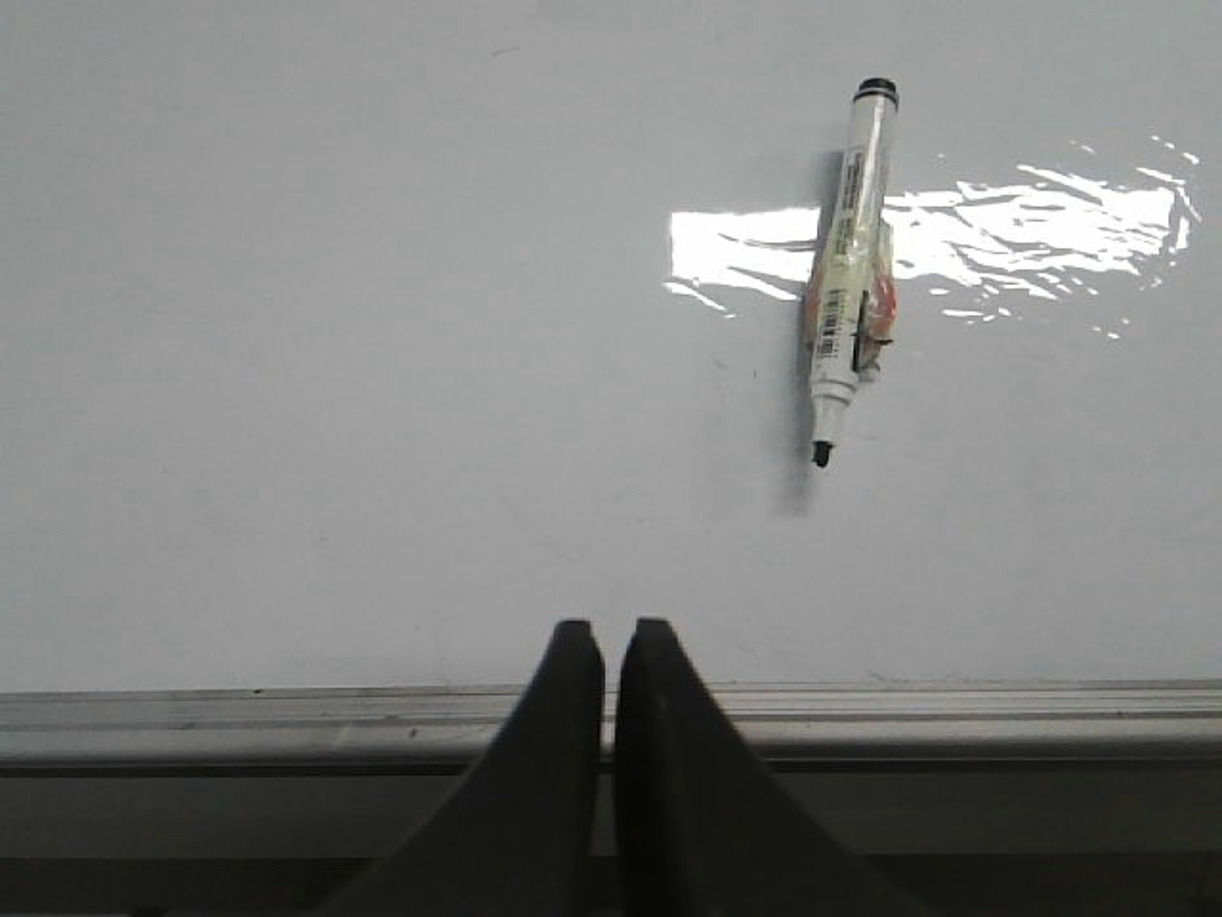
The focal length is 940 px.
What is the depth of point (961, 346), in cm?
31.9
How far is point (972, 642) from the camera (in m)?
0.292
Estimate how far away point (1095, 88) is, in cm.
34.5
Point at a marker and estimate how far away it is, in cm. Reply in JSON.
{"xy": [850, 295], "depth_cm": 29.8}
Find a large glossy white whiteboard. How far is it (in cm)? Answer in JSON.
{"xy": [375, 396], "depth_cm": 31.5}
